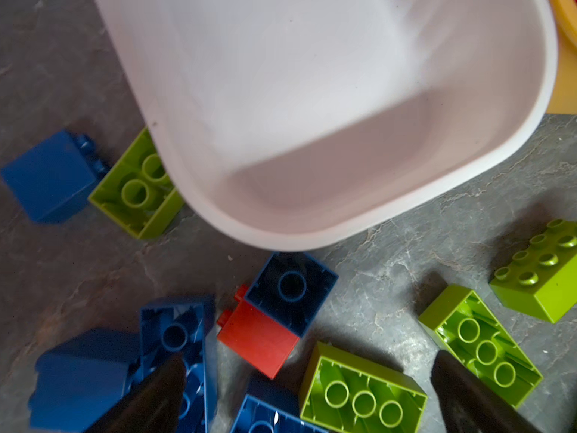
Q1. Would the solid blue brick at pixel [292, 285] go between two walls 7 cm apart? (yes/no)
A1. yes

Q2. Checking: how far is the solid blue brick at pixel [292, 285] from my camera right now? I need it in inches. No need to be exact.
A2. I'd say 5 in.

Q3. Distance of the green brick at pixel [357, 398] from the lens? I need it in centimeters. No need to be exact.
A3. It's about 14 cm away.

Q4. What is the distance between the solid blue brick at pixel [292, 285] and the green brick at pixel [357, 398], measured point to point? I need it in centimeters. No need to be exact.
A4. roughly 7 cm

